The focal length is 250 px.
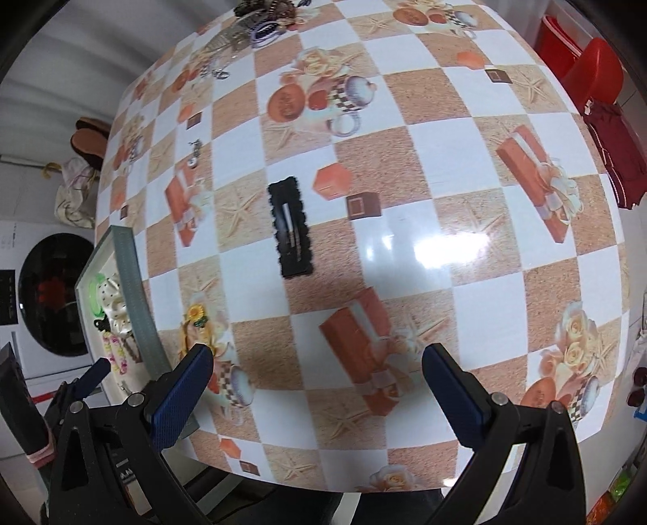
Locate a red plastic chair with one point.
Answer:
[582,64]

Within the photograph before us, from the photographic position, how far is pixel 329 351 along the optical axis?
0.191m

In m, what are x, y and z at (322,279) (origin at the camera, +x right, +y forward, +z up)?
(0.004, 0.193, -0.003)

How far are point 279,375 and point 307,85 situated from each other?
0.280 m

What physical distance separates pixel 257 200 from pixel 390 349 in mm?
168

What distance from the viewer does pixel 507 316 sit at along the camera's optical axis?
0.478ft

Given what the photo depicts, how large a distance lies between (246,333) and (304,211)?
0.119 metres

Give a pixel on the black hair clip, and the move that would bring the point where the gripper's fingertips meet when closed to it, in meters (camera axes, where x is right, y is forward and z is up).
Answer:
(290, 229), offset (-0.022, 0.070, 0.073)

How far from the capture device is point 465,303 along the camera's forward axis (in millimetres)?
158

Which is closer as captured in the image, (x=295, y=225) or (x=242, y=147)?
(x=295, y=225)

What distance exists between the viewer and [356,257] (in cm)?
18.4

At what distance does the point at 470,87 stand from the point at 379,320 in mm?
229

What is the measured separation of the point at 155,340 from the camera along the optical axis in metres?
0.253

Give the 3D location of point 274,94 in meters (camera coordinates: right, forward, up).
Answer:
(-0.044, 0.208, 0.190)

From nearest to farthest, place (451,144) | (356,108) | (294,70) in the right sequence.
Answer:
(451,144)
(356,108)
(294,70)

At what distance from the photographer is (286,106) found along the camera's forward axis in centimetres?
20.3

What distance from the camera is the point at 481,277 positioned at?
0.154m

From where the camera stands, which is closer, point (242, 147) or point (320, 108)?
point (320, 108)

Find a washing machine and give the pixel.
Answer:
[45,299]

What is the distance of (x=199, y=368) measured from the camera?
0.089 m
